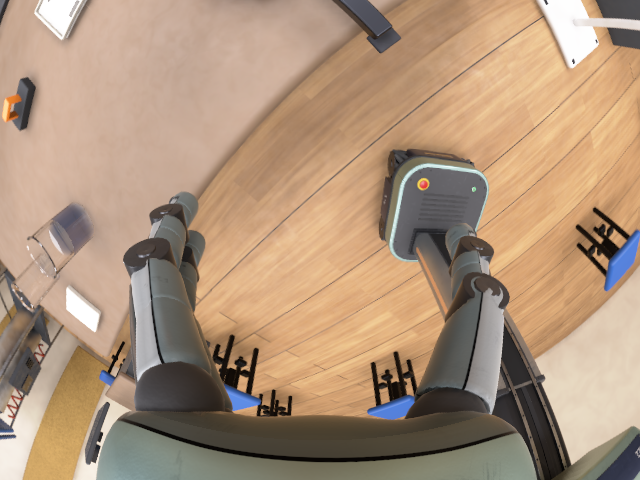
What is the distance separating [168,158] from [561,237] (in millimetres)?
2285

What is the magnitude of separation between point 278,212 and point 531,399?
4.064 feet

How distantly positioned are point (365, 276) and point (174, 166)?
129.8cm

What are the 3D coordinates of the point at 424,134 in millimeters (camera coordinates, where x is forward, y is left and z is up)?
(1015, -470, 474)

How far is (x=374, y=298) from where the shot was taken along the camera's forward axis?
1584mm

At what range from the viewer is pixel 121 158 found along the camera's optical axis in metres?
0.30

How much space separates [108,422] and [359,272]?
3896 millimetres

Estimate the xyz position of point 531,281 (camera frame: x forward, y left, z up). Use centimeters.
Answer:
(155.8, -172.2, -33.8)

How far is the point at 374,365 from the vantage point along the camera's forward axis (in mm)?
2021

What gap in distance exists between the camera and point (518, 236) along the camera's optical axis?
1.32m

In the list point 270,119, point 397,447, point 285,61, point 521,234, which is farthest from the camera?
point 521,234

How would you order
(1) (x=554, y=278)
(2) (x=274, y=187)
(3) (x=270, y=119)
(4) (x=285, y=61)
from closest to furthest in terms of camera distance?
1. (4) (x=285, y=61)
2. (3) (x=270, y=119)
3. (2) (x=274, y=187)
4. (1) (x=554, y=278)

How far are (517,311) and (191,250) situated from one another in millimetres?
2565

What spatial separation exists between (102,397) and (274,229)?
3675 mm

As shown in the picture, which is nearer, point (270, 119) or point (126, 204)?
point (126, 204)

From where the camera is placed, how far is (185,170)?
0.32 meters

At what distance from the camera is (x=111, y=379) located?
168.3 cm

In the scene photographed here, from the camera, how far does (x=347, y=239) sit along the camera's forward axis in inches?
52.41

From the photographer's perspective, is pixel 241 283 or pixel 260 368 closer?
pixel 241 283

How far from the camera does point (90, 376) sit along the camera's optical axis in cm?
212.8

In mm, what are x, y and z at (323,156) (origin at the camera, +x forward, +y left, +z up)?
(1086, -15, 369)

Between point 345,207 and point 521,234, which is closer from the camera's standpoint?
point 345,207

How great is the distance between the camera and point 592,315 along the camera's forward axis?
6.754 feet
